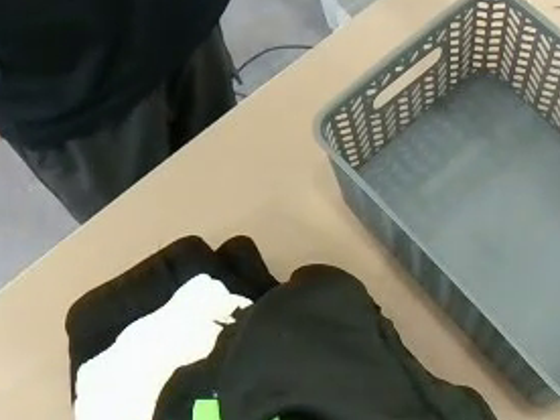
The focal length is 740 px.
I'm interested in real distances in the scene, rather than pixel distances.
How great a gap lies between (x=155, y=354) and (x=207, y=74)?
1.716 feet

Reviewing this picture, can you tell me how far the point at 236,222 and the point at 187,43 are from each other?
0.886ft

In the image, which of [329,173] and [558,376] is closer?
[558,376]

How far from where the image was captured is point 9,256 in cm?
169.8

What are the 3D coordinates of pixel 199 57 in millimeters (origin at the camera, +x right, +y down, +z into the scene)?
(-104, -200, 946)

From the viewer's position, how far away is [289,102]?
737 millimetres

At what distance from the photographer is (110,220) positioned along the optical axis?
71.5 centimetres

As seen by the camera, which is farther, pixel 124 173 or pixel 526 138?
pixel 124 173

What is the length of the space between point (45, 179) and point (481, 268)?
58.4 centimetres

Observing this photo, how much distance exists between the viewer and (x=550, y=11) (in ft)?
2.410

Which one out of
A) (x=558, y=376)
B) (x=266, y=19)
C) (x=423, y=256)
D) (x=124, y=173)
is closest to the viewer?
(x=423, y=256)

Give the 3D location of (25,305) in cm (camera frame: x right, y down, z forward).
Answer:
(-25.2, 9.5, 69.4)

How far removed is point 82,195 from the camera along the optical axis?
95.8 cm

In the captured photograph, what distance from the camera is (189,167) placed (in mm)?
725

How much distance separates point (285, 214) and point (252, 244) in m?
0.070

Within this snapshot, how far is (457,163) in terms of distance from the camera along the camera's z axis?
0.680m

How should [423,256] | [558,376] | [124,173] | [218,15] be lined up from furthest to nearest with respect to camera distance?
[124,173], [218,15], [558,376], [423,256]

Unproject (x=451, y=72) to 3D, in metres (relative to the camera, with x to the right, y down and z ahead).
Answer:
(0.166, -0.132, 0.684)

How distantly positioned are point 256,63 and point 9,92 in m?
1.094

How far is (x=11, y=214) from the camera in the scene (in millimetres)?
1743

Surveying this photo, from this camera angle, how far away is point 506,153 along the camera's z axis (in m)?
0.676

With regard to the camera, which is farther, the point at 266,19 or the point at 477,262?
the point at 266,19

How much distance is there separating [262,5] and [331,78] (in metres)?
1.217
